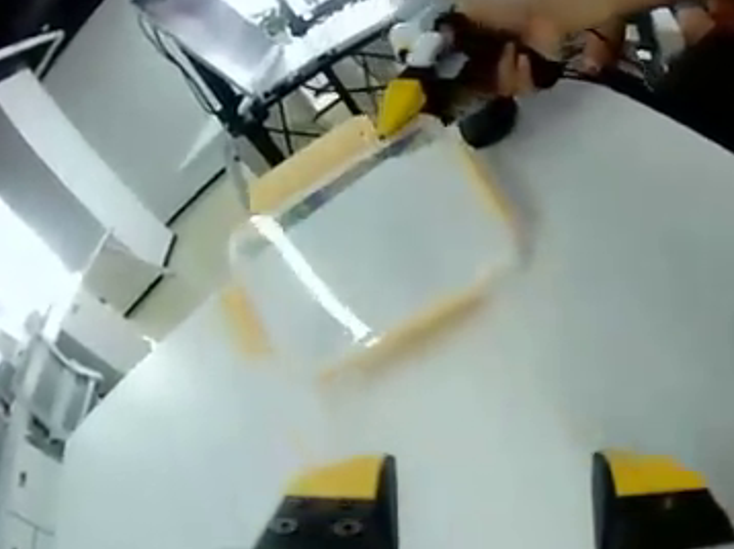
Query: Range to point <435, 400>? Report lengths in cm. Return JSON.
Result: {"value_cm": 27}
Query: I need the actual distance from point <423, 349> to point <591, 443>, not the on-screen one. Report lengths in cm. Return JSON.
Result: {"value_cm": 14}
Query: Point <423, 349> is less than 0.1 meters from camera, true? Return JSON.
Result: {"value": false}
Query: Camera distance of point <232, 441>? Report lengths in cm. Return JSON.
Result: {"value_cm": 38}
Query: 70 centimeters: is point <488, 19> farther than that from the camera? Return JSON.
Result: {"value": false}
